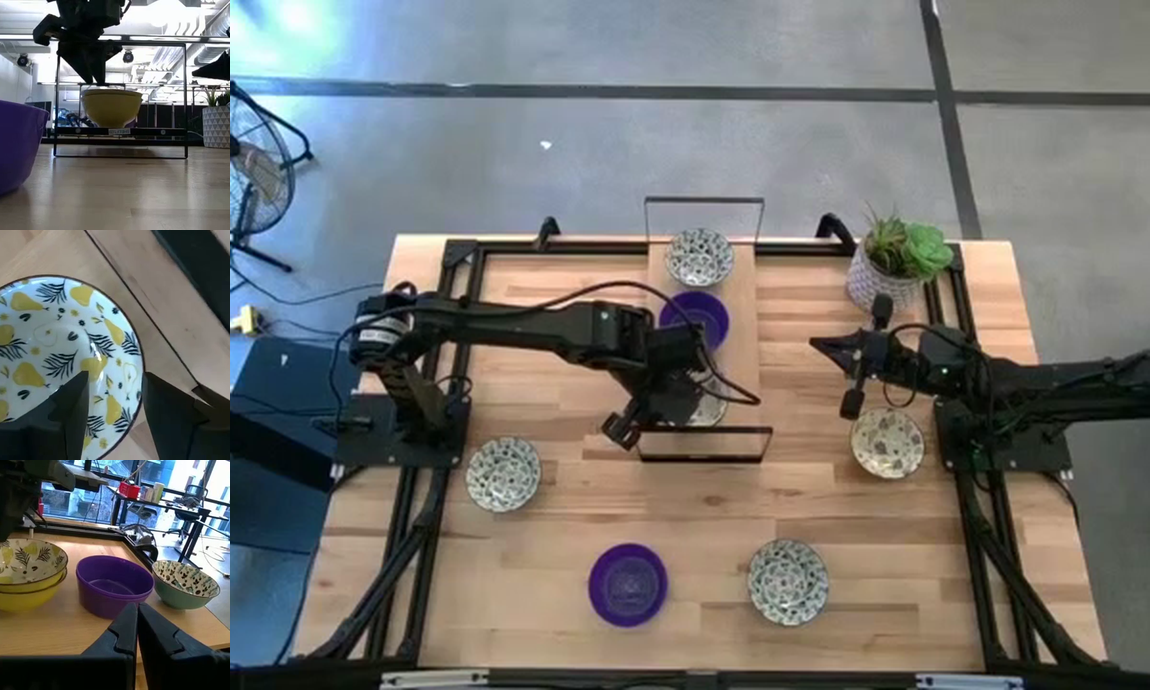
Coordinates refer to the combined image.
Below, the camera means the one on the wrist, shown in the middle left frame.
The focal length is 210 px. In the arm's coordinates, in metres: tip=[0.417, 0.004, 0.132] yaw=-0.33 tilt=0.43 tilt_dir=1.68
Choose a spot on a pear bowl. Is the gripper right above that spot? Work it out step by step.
Pear bowl: at (22, 351)
Spot straight below the gripper: (123, 378)
Gap right in the image: about -0.075 m
Gap up in the image: about 0.018 m
Image right, in the arm's axes = (cos(yaw), sin(yaw)) = (cos(-0.33), sin(-0.33)) = (0.946, -0.324)
Image up, in the arm's axes = (-sin(yaw), cos(yaw)) = (0.324, 0.946)
Move = gap right * image right + gap up * image up = -0.075 * (0.946, -0.324) + 0.018 * (0.324, 0.946) = (-0.065, 0.041) m
New position = tip + move = (0.417, 0.004) + (-0.065, 0.041) = (0.352, 0.045) m
Distance to move = sqrt((-0.065)^2 + 0.041^2) = 0.077 m
Lined up (within 0.02 m)? 0.077 >= 0.02, so no
